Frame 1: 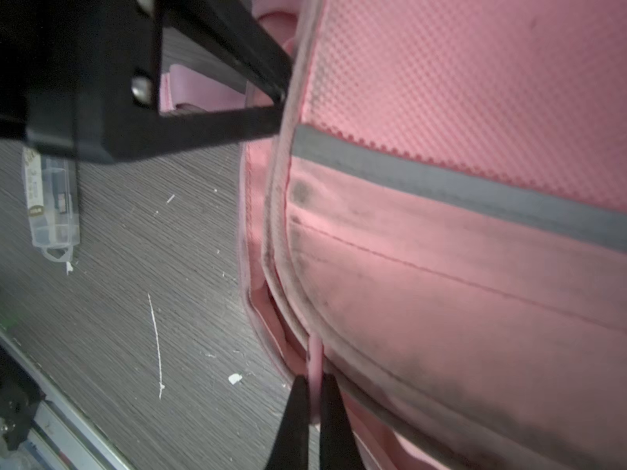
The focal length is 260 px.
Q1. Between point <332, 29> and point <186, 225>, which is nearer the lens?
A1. point <332, 29>

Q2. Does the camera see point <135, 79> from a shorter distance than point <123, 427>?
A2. yes

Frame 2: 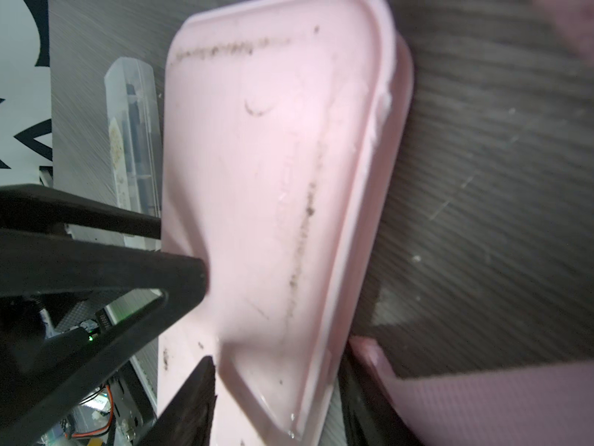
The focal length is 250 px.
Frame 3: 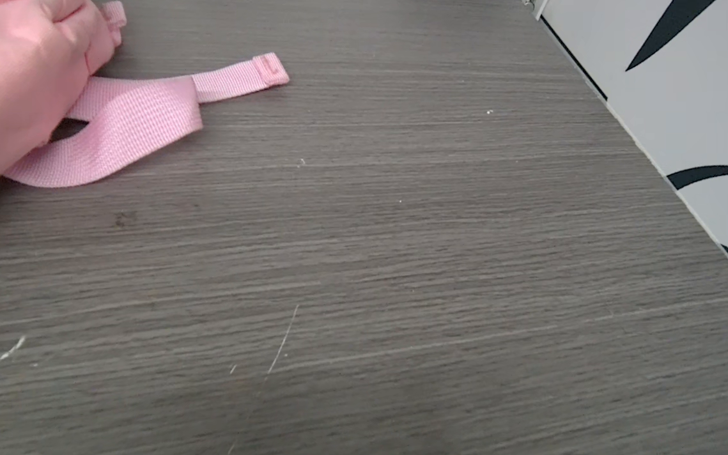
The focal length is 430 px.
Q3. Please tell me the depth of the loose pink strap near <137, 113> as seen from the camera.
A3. approx. 19.3 cm

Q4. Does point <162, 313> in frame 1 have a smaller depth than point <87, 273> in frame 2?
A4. no

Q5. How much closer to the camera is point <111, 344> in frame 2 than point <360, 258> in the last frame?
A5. 11.8 cm

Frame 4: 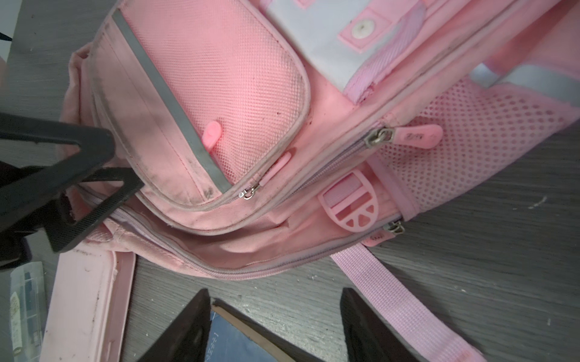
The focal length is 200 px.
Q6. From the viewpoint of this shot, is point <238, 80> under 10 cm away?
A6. no

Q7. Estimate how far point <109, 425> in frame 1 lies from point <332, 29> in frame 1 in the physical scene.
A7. approx. 31.8 cm

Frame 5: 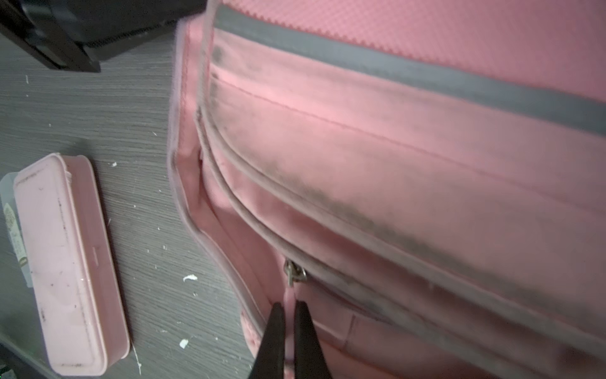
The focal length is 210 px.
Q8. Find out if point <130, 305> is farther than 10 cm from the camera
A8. yes

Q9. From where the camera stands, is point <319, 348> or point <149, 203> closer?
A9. point <319, 348>

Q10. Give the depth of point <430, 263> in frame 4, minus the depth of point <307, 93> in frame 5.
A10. 7.1 cm

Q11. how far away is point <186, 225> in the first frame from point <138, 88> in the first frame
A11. approx. 15.0 cm

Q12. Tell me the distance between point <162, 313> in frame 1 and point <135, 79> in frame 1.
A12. approx. 19.0 cm

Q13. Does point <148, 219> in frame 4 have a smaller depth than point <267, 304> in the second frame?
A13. no

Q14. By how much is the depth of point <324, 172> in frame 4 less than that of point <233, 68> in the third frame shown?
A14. 12.3 cm

